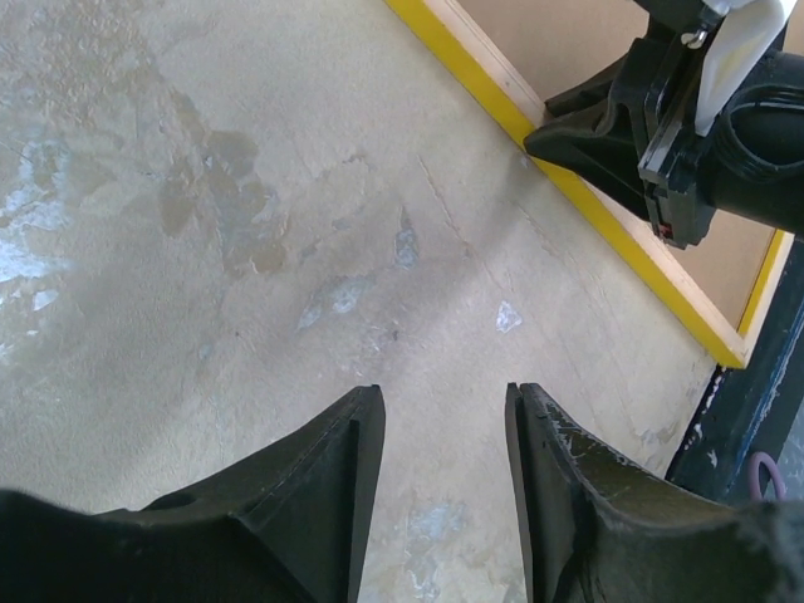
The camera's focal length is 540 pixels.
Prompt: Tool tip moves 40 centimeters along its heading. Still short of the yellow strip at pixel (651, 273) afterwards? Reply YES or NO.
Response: NO.

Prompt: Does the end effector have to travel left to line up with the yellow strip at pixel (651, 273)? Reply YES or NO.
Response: NO.

